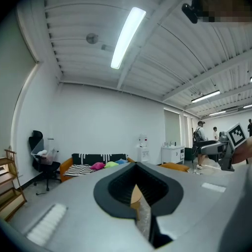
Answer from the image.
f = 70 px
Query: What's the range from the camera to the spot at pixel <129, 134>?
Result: In this image, the depth of the spot at pixel <129, 134> is roughly 236.7 cm.
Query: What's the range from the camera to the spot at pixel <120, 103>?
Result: In this image, the depth of the spot at pixel <120, 103> is roughly 243.7 cm.
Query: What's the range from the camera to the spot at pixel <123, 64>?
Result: In this image, the depth of the spot at pixel <123, 64> is roughly 153.5 cm.
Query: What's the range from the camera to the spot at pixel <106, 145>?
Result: In this image, the depth of the spot at pixel <106, 145> is roughly 210.3 cm.
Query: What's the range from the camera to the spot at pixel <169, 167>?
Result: In this image, the depth of the spot at pixel <169, 167> is roughly 120.5 cm.
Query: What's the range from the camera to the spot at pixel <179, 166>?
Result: In this image, the depth of the spot at pixel <179, 166> is roughly 111.4 cm.
